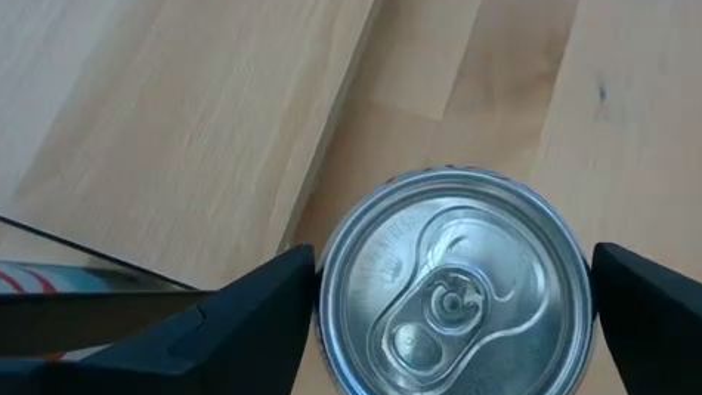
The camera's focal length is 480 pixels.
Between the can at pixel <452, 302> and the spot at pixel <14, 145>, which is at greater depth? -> The spot at pixel <14, 145>
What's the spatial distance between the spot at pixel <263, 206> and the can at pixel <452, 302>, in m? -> 0.102 meters
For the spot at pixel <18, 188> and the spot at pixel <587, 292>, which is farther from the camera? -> The spot at pixel <18, 188>
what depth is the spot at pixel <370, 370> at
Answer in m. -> 0.095 meters
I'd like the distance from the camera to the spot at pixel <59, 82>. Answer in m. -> 0.211 meters
